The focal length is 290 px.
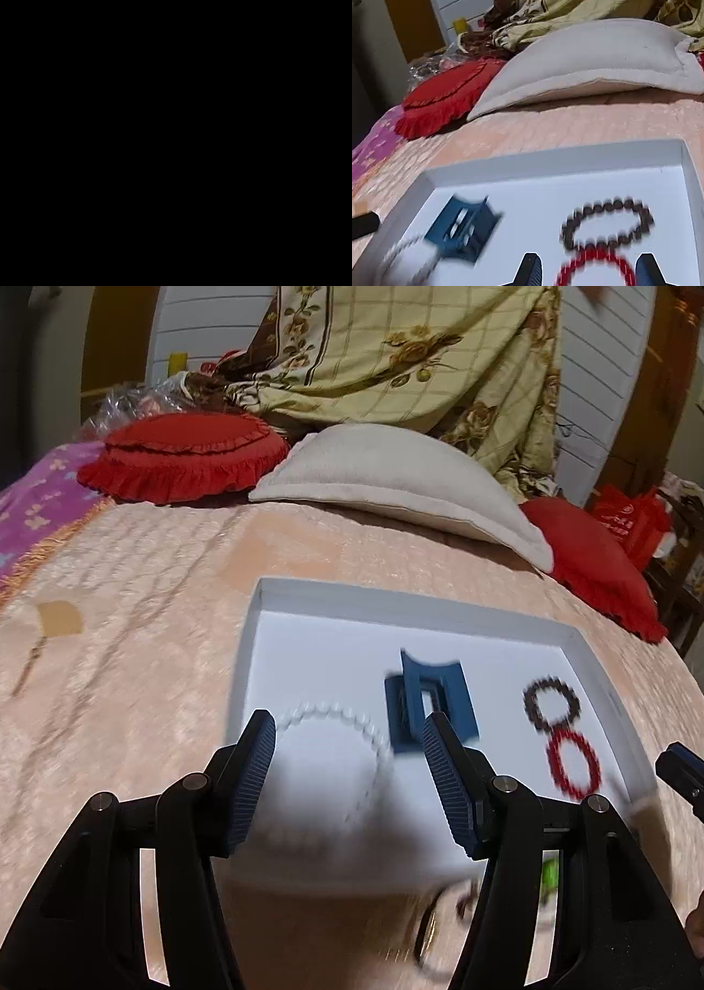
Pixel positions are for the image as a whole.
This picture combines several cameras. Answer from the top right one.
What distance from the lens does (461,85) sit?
0.611 m

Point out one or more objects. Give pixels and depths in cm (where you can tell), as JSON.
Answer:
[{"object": "white tray", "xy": [693, 176], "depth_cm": 21.5}, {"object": "blue hair clip", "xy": [463, 227], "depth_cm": 26.7}, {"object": "white pillow", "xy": [595, 60], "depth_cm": 43.1}, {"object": "dark brown bead bracelet", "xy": [609, 222]}, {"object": "white bead bracelet", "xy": [405, 269]}]

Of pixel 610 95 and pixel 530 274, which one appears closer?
pixel 530 274

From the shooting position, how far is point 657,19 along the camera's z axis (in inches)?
32.86

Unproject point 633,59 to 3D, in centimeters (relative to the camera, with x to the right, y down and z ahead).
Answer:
(15.1, -12.9, 39.6)

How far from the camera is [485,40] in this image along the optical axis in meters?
1.078

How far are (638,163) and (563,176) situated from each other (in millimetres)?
84

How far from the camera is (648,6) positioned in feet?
2.679

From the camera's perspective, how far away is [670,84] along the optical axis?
0.361m

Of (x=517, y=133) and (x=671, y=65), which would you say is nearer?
(x=671, y=65)

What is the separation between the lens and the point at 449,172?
37.9 cm

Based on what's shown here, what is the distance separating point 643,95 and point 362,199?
542mm

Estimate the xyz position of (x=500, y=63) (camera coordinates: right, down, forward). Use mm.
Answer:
(-76, -208, 729)

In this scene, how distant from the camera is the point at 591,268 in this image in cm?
19.8

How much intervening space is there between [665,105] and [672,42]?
14.7 centimetres

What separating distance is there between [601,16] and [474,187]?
68.8cm

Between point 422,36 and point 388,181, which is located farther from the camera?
point 422,36

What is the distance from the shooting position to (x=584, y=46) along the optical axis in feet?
1.504
